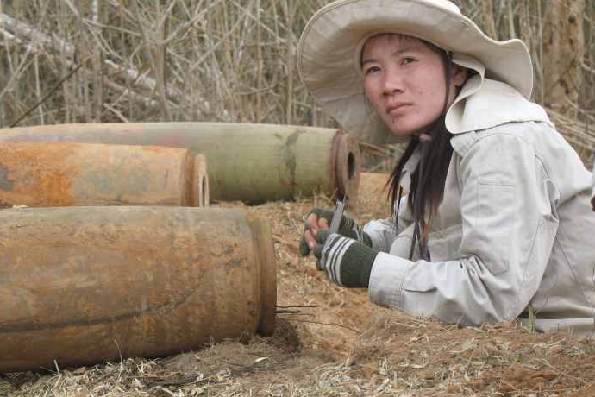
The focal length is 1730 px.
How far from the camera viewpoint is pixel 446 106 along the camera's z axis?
5.46 meters

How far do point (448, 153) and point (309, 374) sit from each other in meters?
1.04

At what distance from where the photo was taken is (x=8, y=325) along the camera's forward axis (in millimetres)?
4679

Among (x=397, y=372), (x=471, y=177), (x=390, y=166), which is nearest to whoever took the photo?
(x=397, y=372)

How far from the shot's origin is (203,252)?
511 centimetres

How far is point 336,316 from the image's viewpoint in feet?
25.5

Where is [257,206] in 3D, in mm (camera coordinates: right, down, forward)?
(-239, 49, 10307)

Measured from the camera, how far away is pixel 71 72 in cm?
1234

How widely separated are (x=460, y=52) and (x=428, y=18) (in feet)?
0.89

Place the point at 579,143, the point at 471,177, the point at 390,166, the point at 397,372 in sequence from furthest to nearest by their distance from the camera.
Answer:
1. the point at 390,166
2. the point at 579,143
3. the point at 471,177
4. the point at 397,372

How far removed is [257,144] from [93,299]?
558cm

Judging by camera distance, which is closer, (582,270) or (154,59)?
(582,270)

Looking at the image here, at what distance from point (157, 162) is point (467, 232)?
2994 mm

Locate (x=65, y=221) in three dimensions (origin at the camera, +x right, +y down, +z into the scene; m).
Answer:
(-0.67, 0.07, 4.99)

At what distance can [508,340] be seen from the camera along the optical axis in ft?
14.0

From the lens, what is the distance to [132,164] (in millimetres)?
7567

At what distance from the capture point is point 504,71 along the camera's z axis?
219 inches

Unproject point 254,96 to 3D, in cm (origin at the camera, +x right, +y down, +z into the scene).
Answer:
(-34, -81, 1365)

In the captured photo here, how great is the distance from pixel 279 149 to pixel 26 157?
3.21 m

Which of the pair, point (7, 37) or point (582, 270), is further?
point (7, 37)

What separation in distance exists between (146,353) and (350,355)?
81 centimetres

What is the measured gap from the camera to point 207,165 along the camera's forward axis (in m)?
10.1
